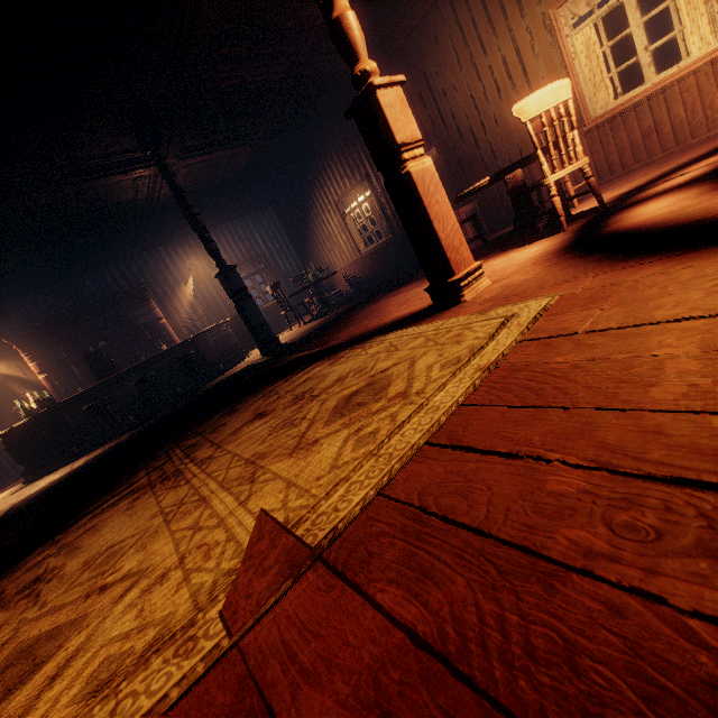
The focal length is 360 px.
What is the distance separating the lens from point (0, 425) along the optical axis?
8.16 meters

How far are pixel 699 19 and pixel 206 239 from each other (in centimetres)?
706

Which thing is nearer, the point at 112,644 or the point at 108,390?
the point at 112,644

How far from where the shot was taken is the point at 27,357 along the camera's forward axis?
26.9ft

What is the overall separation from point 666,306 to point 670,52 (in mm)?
61944

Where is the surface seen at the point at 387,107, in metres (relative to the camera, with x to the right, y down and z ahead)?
(0.20, -1.76, 2.51)

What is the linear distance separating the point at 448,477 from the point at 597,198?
3.67 m

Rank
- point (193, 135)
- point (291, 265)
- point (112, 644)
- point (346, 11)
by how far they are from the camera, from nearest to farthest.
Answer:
point (112, 644)
point (346, 11)
point (193, 135)
point (291, 265)

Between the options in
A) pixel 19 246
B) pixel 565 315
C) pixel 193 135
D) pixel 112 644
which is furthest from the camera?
pixel 19 246

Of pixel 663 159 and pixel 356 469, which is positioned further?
pixel 663 159

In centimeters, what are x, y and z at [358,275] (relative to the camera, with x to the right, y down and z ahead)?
(-2, -251, 1078)

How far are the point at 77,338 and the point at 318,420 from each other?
32.6 feet

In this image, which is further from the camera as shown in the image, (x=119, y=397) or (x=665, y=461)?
(x=119, y=397)

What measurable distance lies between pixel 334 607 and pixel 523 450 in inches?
23.2

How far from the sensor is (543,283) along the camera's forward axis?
2221 millimetres

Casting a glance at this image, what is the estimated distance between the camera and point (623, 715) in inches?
17.0

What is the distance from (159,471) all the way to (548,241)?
3755 millimetres

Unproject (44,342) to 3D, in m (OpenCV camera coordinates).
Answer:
(-7.35, -0.38, 8.39)

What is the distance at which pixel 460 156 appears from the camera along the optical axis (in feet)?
22.5

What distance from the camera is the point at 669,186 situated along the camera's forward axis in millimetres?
2996

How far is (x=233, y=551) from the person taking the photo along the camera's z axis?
112 centimetres

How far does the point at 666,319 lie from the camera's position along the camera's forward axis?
1.18 m

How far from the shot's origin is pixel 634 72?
64.7 ft
